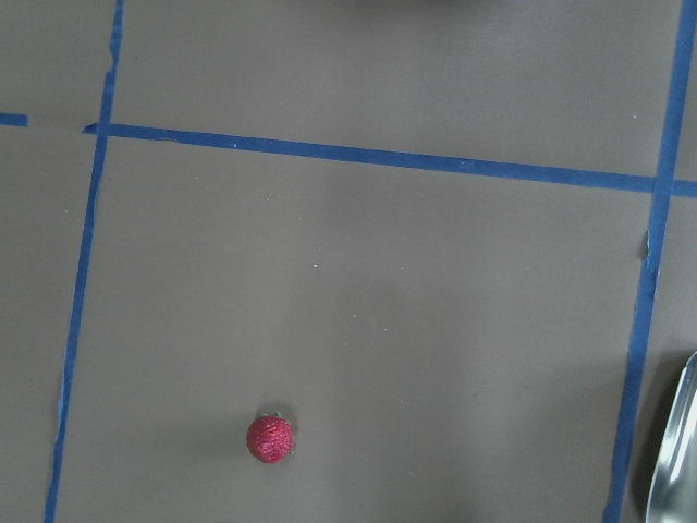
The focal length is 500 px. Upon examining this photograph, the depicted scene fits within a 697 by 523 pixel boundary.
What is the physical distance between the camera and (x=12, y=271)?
0.412m

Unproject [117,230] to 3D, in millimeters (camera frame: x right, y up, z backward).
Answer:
(-181, 23, -392)

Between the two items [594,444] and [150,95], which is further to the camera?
[150,95]

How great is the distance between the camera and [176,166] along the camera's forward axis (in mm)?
383

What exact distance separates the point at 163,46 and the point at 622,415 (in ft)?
1.367

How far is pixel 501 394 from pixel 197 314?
8.83 inches

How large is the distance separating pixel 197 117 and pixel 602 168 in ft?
0.942

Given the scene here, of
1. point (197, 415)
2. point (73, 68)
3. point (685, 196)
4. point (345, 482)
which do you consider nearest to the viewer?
point (685, 196)

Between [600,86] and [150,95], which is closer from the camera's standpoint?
[600,86]

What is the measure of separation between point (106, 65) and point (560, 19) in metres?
0.337

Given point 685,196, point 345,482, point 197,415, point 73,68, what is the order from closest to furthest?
point 685,196, point 345,482, point 197,415, point 73,68

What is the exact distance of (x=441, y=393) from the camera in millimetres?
340

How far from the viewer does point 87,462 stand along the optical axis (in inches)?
15.52

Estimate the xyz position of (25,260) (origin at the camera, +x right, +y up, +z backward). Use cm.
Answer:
(-26.4, -0.1, -40.9)

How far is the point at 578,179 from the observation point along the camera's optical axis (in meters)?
0.324

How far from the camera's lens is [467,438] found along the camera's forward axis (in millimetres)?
336

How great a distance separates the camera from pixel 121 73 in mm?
394

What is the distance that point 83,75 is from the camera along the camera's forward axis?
15.79 inches

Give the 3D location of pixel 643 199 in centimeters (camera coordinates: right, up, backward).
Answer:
(18.6, 3.8, -31.6)

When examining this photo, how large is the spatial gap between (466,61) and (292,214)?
159 mm

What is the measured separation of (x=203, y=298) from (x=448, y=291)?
0.180 metres

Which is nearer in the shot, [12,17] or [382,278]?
[382,278]

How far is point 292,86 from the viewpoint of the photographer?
0.365 meters
